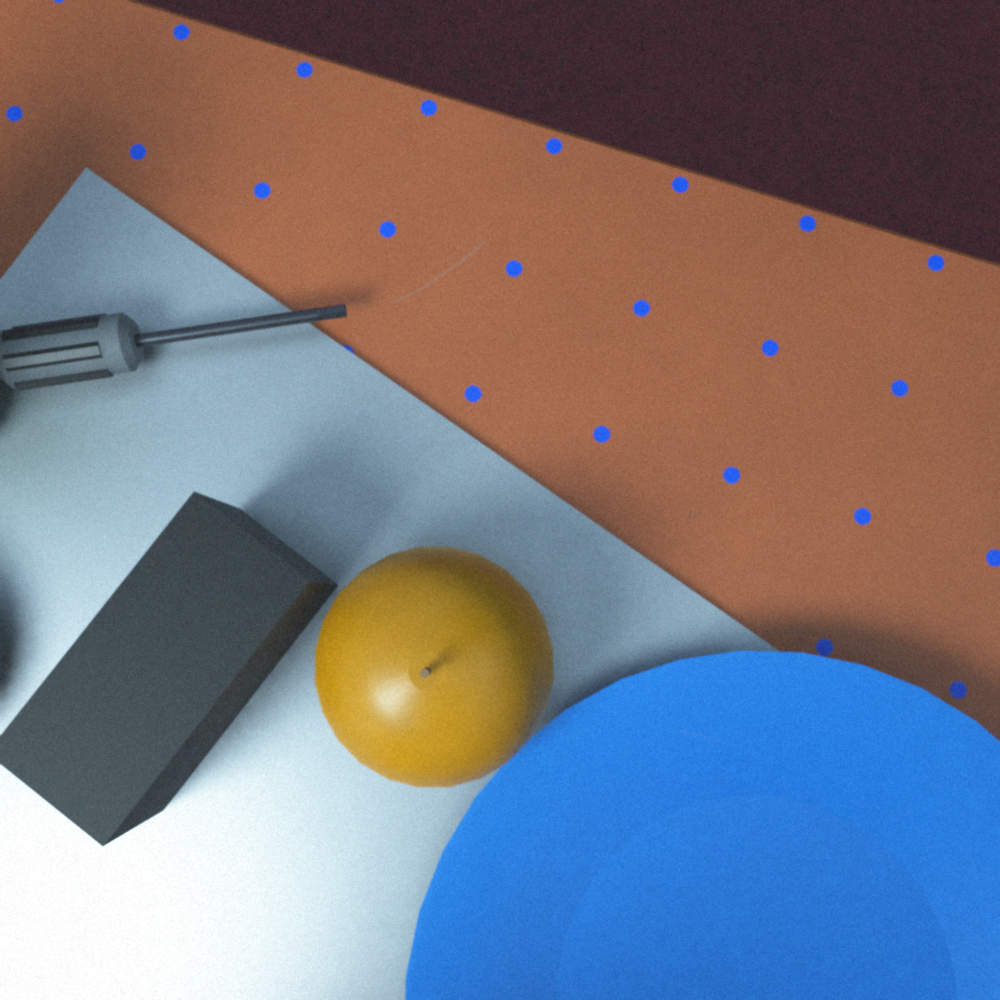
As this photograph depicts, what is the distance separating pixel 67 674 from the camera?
336mm

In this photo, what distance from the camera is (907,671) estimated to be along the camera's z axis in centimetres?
39.6

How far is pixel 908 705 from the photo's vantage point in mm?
372

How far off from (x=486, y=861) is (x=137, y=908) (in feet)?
0.413

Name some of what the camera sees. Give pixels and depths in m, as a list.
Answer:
- block (163, 669): 0.336 m

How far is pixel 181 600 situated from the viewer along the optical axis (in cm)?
33.8

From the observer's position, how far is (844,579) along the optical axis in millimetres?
399

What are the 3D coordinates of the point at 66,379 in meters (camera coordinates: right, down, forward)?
(-0.154, -0.043, 0.391)

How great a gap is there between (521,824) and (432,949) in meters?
0.050

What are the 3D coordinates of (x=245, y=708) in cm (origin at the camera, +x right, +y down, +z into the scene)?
(-9.1, 7.5, 39.4)

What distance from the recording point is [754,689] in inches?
14.76

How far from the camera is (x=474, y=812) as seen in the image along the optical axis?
36.7 cm

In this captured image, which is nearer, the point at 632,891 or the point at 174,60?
the point at 632,891

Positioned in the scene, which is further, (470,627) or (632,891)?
(632,891)

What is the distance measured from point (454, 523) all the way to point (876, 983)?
216 millimetres

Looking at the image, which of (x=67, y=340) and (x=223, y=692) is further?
(x=67, y=340)

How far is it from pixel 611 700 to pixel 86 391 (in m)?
0.221

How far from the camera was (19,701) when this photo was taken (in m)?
0.394
